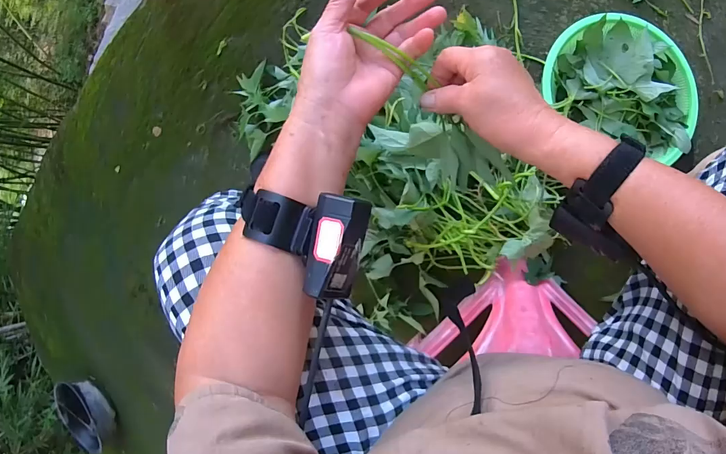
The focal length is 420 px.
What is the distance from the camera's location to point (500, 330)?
1.736 ft

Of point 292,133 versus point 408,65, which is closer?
point 292,133

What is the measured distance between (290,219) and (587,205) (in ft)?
0.69

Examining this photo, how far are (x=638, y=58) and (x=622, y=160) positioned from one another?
1.578 ft

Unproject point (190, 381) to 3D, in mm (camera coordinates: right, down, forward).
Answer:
(-129, 108, 270)

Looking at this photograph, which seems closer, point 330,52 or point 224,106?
point 330,52

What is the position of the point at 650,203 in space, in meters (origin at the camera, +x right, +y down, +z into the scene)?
(0.187, -0.019, 0.226)

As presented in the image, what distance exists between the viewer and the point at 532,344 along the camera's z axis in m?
0.46

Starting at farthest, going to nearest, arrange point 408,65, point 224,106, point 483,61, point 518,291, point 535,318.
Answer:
point 224,106
point 518,291
point 535,318
point 408,65
point 483,61

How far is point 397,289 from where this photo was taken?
2.623 feet

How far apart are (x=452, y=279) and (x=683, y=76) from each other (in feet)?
1.93

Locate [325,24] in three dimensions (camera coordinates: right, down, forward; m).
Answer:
(-0.034, -0.159, 0.302)

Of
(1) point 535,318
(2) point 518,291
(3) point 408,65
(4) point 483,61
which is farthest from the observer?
(2) point 518,291

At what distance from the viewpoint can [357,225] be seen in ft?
0.88

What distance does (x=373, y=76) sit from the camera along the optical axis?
0.32m

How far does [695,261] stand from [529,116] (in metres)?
0.15

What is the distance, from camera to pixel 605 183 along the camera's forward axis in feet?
0.81

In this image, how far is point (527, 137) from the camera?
274mm

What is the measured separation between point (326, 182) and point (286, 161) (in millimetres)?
33

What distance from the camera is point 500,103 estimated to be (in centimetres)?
27.5

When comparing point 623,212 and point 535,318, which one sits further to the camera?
point 535,318

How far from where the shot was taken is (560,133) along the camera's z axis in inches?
10.27

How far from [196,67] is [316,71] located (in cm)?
73.5
